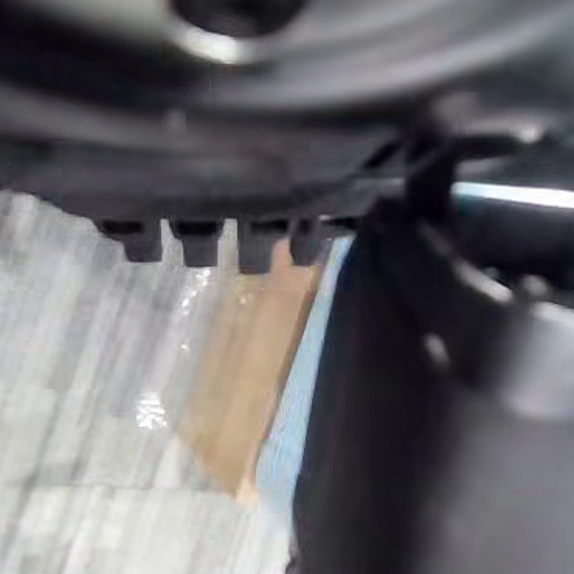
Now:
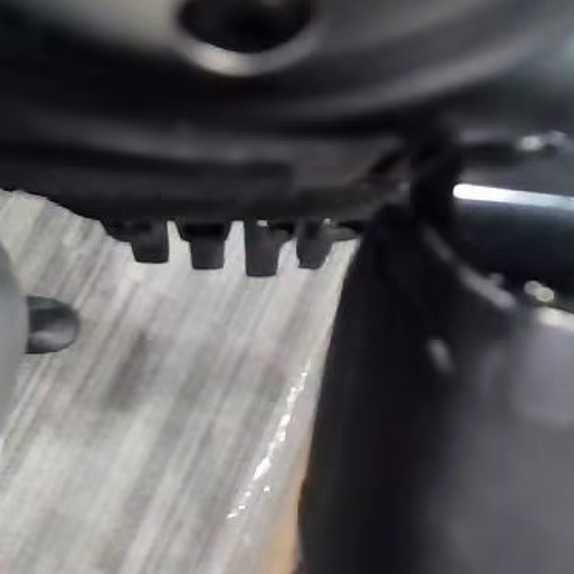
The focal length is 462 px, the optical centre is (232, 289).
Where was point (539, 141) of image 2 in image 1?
moved
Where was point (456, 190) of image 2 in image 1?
moved
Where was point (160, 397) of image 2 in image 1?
hidden
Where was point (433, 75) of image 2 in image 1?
moved
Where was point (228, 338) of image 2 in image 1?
hidden
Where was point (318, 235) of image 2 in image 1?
on the gripper
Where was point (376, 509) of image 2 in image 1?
on the gripper
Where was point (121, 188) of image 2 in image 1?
on the gripper
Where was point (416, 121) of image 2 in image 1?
on the gripper
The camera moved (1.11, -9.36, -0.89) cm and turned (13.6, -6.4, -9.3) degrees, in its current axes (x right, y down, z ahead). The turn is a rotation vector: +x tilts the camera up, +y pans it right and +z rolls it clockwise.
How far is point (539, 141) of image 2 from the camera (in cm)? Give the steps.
Match in image 1: it moved, so can't triangulate
Estimated depth ≈ 5.3 cm
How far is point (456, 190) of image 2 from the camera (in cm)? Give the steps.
Match in image 1: it moved, so can't triangulate
Estimated depth ≈ 5.1 cm
